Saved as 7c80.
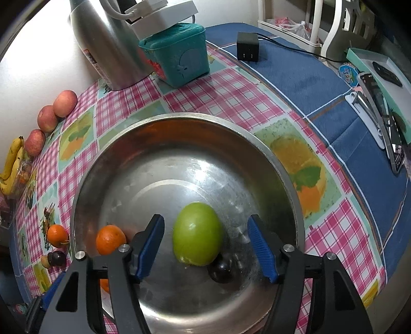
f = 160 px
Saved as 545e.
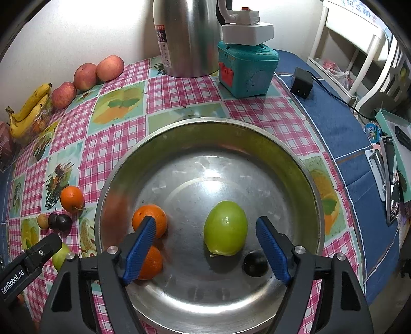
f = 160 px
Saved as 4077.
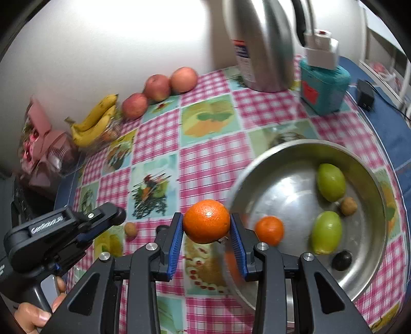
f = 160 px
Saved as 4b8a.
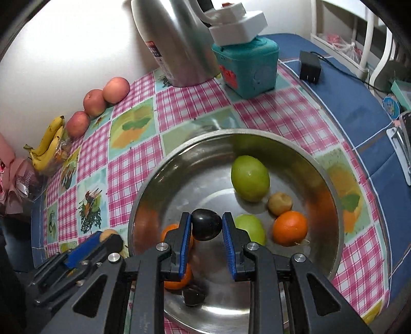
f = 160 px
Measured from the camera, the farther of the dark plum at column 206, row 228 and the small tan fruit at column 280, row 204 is the small tan fruit.
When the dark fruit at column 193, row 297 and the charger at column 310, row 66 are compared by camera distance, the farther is the charger.
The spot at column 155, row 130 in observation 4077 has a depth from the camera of thirty-four centimetres.
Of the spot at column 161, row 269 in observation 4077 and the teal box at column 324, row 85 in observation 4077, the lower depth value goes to the spot at column 161, row 269 in observation 4077.
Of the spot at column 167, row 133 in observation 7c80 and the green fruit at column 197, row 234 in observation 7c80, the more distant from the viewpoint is the spot at column 167, row 133 in observation 7c80.
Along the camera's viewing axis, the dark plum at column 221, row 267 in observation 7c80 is eleven centimetres out.
